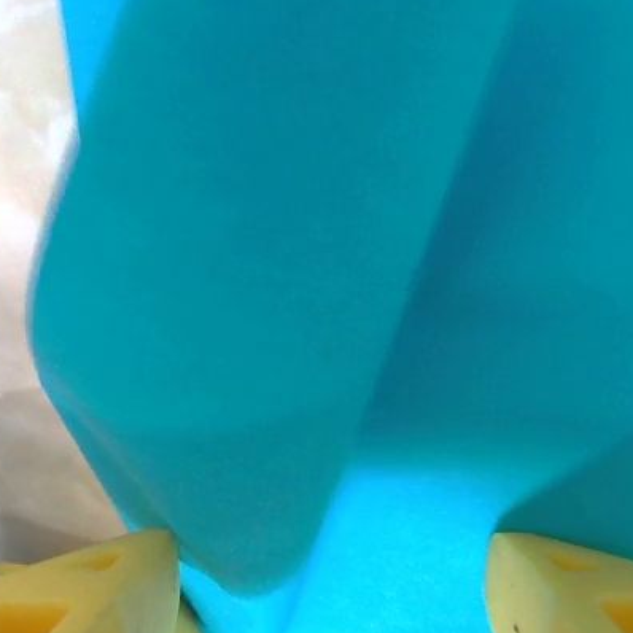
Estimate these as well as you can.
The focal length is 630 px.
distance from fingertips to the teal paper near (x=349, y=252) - 4.7 cm
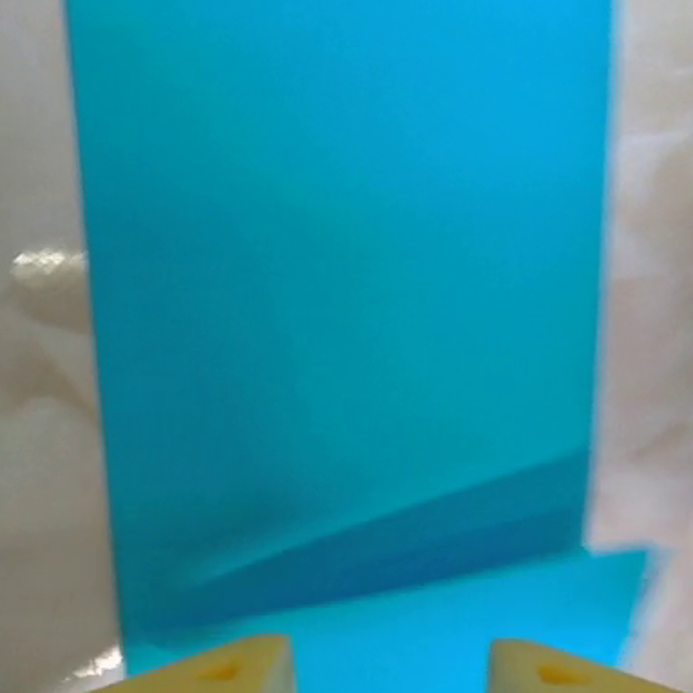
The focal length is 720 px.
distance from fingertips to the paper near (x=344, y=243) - 6.1 cm
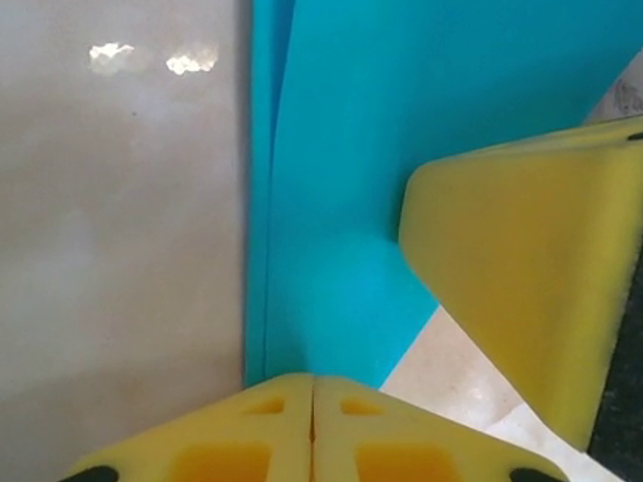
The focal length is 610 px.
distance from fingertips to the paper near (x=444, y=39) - 6.0 cm
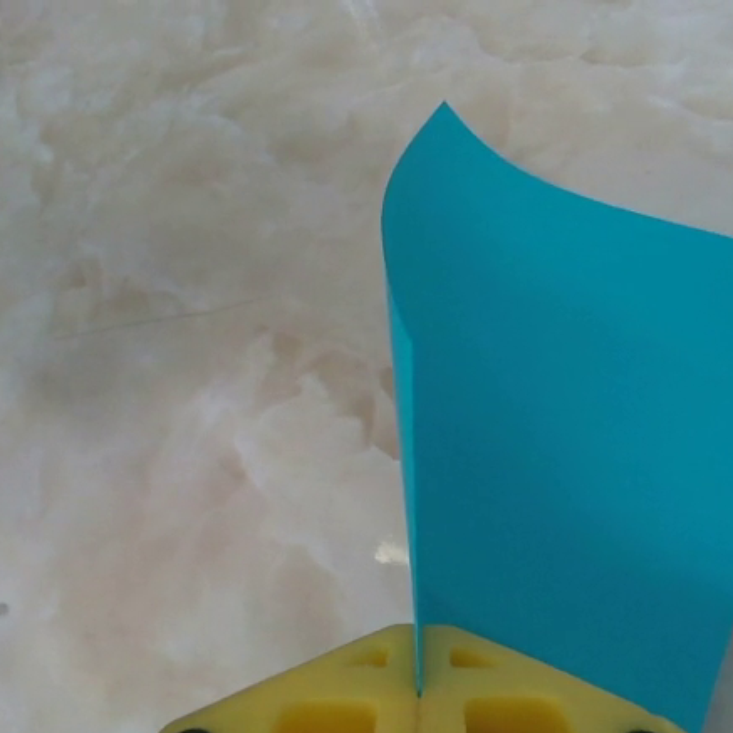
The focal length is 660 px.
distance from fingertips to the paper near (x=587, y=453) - 6.2 cm
